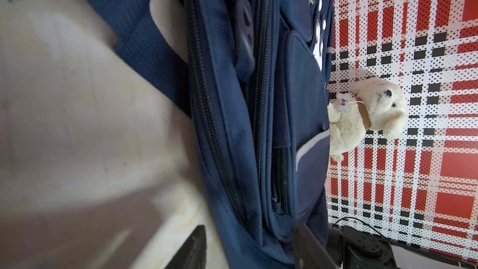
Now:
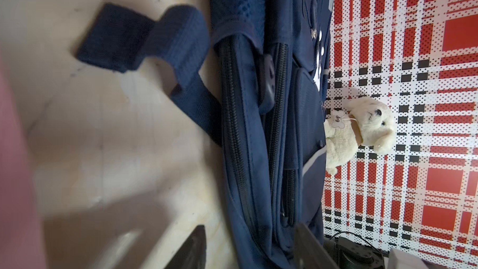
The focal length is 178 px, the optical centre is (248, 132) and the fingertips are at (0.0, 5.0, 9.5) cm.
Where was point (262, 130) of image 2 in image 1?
[243, 99]
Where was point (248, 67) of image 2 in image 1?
[217, 13]
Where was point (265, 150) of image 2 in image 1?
[248, 123]
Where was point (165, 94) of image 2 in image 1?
[110, 49]
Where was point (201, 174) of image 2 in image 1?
[171, 152]
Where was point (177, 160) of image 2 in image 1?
[133, 132]
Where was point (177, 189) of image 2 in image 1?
[136, 167]
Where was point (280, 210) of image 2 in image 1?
[271, 194]
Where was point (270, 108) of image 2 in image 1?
[250, 70]
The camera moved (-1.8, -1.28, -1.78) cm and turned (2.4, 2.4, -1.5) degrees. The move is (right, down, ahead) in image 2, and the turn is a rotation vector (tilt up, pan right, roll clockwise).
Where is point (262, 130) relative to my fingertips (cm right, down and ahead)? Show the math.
Same point in image 1: (243, 99)
Lens distortion: small
Corrected for the turn = (243, 99) rotated by (-2.4, -2.4, 1.5) degrees = (236, 106)
Parallax in x = 236 - 262 = -26 px
Pixels from centre = 236 - 248 = -12 px
Depth = (focal length · move right - pixels from centre · move ahead) / parallax = (178 · (-1.8) - (-12) · (-1.78)) / (-26) = (-320.4 - 21.36) / (-26) = -341.76 / (-26) = 13.1 cm
Right of the camera = (x - centre x) · depth / focal length = (262 - 248) · 13.1 / 178 = 1.0 cm
Down from the camera = (y - centre y) · depth / focal length = (130 - 132) · 13.1 / 178 = -0.1 cm
Offset = (right, down, depth) - fingertips = (1.0, -0.1, 13.1) - (0.0, 5.0, 9.5) = (1.0, -5.1, 3.6) cm
Is that point where the fingertips would close? no
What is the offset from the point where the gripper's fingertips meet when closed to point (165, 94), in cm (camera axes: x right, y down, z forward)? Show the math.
Same point in image 1: (110, 49)
Lens distortion: small
Corrected for the turn = (110, 49) rotated by (-2.4, -2.4, 1.5) degrees = (103, 52)
Parallax in x = 103 - 165 = -62 px
Pixels from centre = 103 - 248 = -145 px
Depth = (focal length · move right - pixels from centre · move ahead) / parallax = (178 · (-1.8) - (-145) · (-1.78)) / (-62) = (-320.4 - 258.1) / (-62) = -578.5 / (-62) = 9.3 cm
Right of the camera = (x - centre x) · depth / focal length = (165 - 248) · 9.3 / 178 = -4.3 cm
Down from the camera = (y - centre y) · depth / focal length = (94 - 132) · 9.3 / 178 = -2.0 cm
Offset = (right, down, depth) - fingertips = (-4.3, -2.0, 9.3) - (0.0, 5.0, 9.5) = (-4.3, -7.0, -0.2) cm
Is that point where the fingertips would close? no
